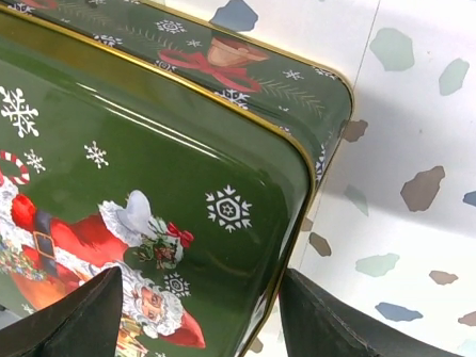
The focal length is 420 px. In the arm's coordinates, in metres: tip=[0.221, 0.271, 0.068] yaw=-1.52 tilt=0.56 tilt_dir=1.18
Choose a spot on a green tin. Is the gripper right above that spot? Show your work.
Green tin: at (92, 130)
Spot straight below the gripper: (199, 278)
Error right in the image ≈ -0.033 m
Error up in the image ≈ 0.052 m
Image right, in the arm's axes = (cos(yaw), sin(yaw)) = (cos(-1.52), sin(-1.52)) = (0.051, -0.999)
Image up, in the arm's axes = (-sin(yaw), cos(yaw)) = (0.999, 0.051)
Move = error right × image right + error up × image up = -0.033 × (0.051, -0.999) + 0.052 × (0.999, 0.051) = (0.050, 0.036) m
Goal = tip + move = (0.221, 0.271) + (0.050, 0.036) = (0.271, 0.307) m
Length of the move = √(0.050² + 0.036²) = 0.062 m
Lined up (within 0.02 m)? 0.062 ≥ 0.02, so no
